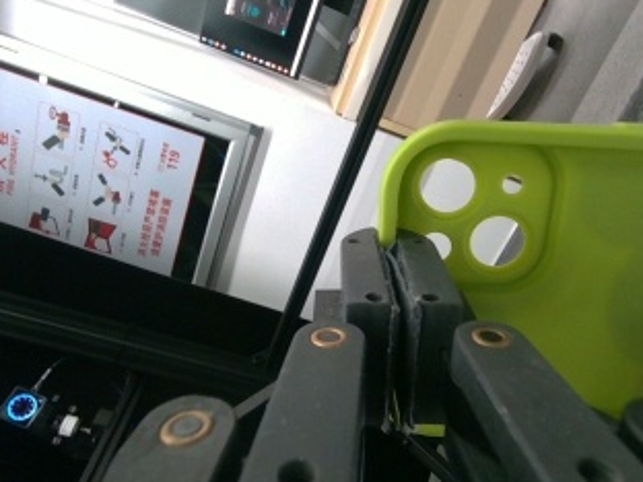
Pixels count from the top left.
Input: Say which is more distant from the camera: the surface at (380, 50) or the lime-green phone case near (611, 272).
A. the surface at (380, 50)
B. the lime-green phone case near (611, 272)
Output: A
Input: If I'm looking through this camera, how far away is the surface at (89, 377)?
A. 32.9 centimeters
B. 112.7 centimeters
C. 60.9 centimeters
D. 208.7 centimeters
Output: B
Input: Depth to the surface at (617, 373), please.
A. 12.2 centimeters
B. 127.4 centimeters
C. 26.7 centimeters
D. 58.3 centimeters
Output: A
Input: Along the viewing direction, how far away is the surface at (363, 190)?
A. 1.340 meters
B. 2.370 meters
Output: A
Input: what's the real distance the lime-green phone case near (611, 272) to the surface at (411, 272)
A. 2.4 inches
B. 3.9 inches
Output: A
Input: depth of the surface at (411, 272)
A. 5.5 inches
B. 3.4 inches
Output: B
